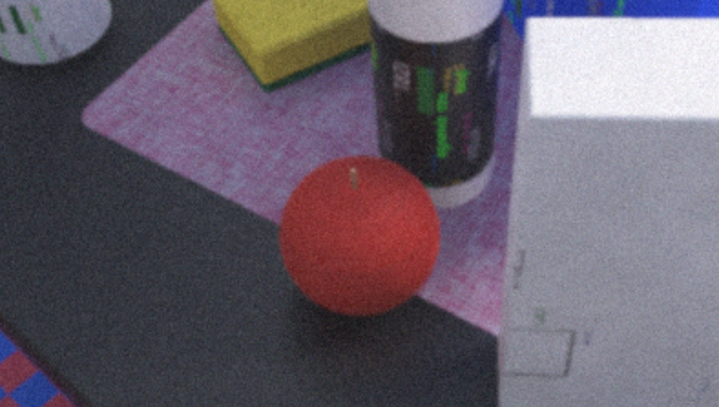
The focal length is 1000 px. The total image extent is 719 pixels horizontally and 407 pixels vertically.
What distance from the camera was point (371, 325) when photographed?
430mm

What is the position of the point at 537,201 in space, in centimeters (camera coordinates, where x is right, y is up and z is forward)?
(5.1, 0.0, 28.5)

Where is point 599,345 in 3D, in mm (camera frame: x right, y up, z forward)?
(83, -49, 342)

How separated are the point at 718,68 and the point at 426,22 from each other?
0.140 meters

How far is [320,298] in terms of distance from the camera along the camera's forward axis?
40.6 cm

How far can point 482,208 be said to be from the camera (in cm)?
46.6

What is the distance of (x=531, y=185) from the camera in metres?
0.280

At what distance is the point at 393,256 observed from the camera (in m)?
0.392

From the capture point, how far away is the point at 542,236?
29.7 cm

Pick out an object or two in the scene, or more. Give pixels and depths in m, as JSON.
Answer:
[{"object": "box", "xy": [674, 212], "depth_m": 0.284}, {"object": "sponge", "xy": [298, 13], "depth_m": 0.518}, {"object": "bottle", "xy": [437, 13], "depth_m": 0.378}]

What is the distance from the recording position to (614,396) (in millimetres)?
369

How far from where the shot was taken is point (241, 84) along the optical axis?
0.530 metres
